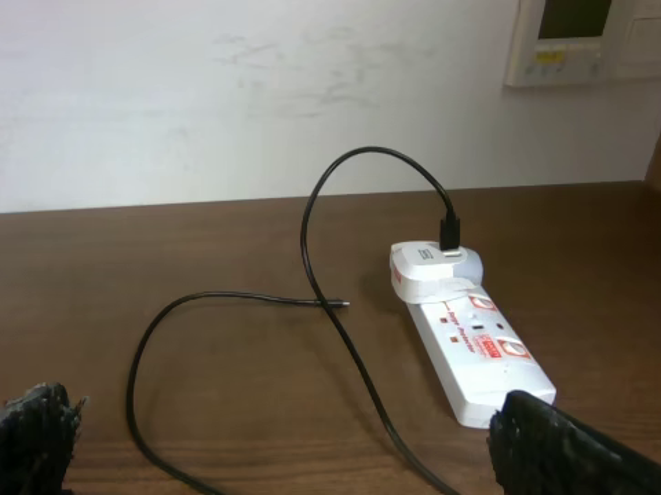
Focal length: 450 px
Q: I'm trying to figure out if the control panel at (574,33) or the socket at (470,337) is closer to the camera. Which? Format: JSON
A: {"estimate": "socket"}
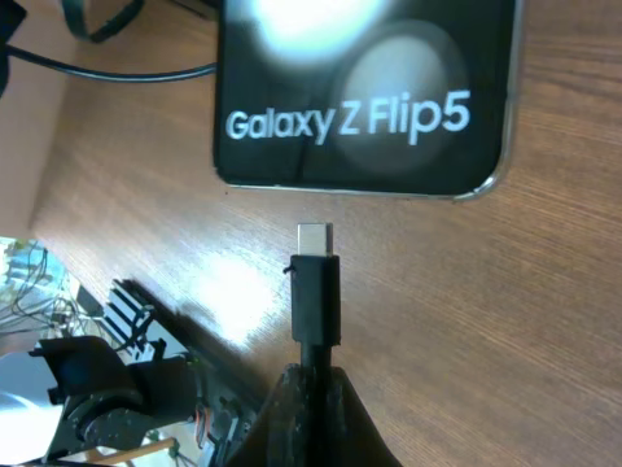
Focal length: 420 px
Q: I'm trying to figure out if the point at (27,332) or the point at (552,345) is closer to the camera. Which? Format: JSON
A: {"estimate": "point at (552,345)"}
